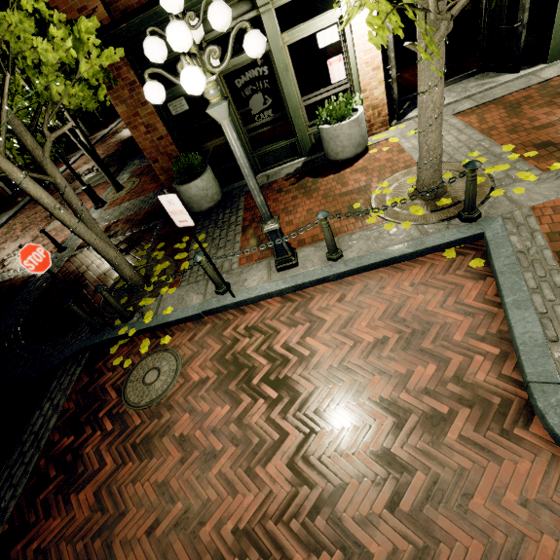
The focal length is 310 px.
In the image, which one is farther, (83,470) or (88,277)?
(88,277)

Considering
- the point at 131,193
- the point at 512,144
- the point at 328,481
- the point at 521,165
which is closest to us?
the point at 328,481

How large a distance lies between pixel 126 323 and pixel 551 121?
8.49m

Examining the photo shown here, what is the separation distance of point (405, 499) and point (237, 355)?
259 cm

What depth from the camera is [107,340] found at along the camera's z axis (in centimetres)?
563

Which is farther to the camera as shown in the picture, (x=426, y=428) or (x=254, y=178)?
(x=254, y=178)

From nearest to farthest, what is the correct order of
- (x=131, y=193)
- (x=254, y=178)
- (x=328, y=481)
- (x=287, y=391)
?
(x=328, y=481)
(x=287, y=391)
(x=254, y=178)
(x=131, y=193)

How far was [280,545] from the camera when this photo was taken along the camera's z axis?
9.07ft

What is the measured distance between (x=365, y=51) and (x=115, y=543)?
29.6 feet

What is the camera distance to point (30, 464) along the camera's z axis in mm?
4332

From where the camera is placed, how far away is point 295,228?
6084 millimetres

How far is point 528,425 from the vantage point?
2.82 meters

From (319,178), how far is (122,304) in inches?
200

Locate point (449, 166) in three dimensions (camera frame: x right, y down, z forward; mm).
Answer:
(3031, -2042, 5737)

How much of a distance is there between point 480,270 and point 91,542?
5616 mm

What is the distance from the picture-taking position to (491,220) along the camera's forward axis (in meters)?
4.47

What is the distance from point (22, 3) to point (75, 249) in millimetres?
7459

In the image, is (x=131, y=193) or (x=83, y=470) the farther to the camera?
(x=131, y=193)

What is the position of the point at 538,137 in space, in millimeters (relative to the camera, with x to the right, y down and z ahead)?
(4387, -2419, 5504)

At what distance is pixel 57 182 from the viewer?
5209mm

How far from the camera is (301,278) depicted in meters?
4.96

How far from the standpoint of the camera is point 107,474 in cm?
382

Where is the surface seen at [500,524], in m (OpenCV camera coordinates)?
(1.69, 1.88, 2.43)
